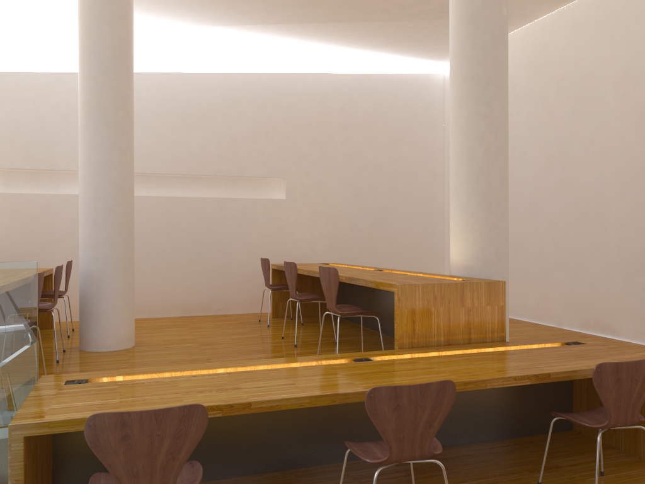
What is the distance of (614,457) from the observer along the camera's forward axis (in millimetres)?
3185

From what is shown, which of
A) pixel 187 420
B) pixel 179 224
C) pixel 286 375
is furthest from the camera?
pixel 179 224

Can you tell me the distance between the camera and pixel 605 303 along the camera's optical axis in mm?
5011

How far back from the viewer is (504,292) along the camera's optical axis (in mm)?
3542

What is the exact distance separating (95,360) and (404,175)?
4626 mm

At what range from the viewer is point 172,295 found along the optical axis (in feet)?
21.1

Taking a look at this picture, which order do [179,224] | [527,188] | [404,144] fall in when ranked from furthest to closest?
[404,144], [179,224], [527,188]

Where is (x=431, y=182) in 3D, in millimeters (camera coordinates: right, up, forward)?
(1469, 800, 7507)

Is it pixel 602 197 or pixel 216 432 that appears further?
pixel 602 197

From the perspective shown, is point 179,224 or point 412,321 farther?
point 179,224

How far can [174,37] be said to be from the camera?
21.3ft

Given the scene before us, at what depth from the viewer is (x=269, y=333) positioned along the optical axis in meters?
5.27

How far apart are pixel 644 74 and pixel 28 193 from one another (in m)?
6.15

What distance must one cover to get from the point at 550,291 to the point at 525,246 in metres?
0.60

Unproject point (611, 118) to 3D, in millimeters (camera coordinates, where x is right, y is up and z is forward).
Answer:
(2557, 1088, 4935)

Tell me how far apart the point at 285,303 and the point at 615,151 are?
3.63m

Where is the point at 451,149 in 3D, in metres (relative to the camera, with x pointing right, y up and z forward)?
(0.97, 0.70, 4.19)

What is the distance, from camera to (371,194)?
7223 millimetres

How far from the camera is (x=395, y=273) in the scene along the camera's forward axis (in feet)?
14.3

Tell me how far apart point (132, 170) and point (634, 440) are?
4029mm

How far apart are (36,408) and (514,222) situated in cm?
525

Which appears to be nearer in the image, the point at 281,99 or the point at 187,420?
the point at 187,420

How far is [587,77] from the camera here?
5.19m
